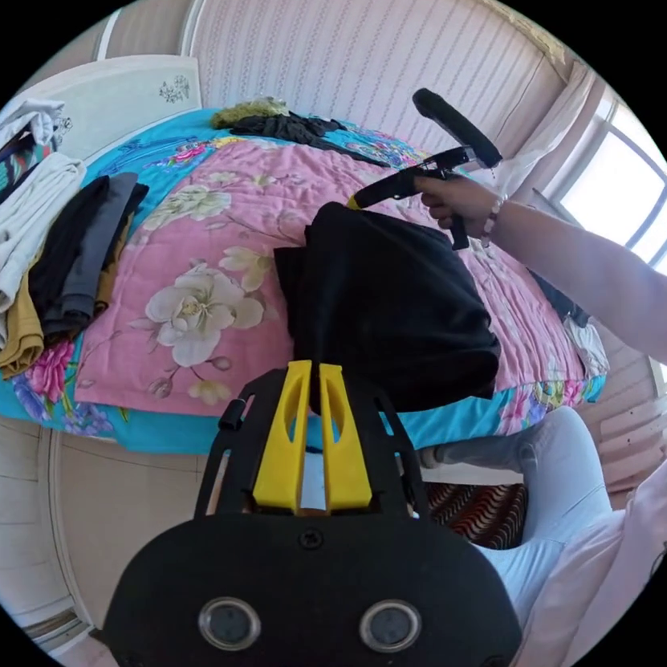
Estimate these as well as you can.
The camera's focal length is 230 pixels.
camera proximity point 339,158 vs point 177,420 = point 177,420
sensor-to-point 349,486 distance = 0.059 metres
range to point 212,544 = 0.034 metres
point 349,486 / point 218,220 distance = 0.423 metres
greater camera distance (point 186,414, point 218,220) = point 218,220
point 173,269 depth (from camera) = 0.265 metres
